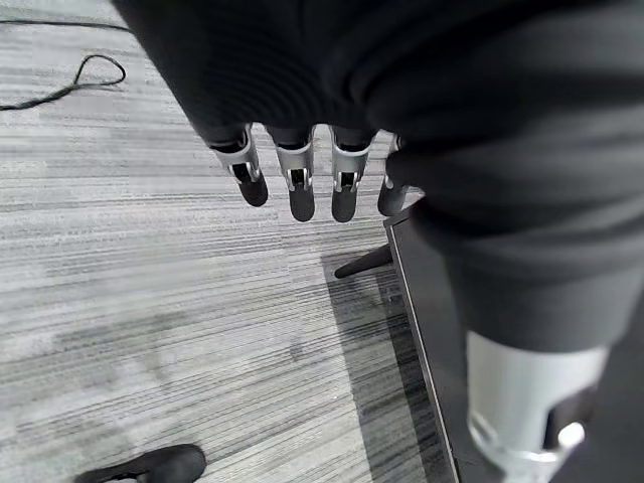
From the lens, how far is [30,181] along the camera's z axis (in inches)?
20.06

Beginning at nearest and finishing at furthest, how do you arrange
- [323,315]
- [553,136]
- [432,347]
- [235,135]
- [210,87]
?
[553,136]
[210,87]
[235,135]
[432,347]
[323,315]

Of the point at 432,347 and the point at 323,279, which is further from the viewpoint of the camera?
the point at 323,279

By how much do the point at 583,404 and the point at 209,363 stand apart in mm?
589

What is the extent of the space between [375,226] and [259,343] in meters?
0.41

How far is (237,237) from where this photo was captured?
0.63 m

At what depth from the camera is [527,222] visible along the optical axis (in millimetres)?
52

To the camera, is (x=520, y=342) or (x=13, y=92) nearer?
(x=520, y=342)

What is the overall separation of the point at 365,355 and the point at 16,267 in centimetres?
65.1

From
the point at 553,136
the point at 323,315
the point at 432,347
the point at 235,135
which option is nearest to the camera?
the point at 553,136

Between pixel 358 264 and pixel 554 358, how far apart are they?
23.51 inches

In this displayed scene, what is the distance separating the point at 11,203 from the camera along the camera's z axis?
491 millimetres

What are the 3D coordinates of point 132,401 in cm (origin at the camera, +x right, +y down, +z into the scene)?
(-31.4, 22.8, 50.6)

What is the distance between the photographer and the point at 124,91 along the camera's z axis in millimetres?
601

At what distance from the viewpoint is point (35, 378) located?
0.46m

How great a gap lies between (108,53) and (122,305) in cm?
48.4

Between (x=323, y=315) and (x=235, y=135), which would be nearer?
(x=235, y=135)

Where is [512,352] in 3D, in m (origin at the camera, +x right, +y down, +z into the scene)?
(0.039, 0.020, 0.067)

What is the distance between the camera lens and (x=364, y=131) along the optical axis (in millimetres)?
114

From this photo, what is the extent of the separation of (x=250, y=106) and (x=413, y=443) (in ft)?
2.83

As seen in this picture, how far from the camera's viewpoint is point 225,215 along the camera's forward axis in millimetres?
632

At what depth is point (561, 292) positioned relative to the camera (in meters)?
0.06

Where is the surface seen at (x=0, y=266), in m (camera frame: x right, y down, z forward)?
(-0.488, 0.010, 0.465)
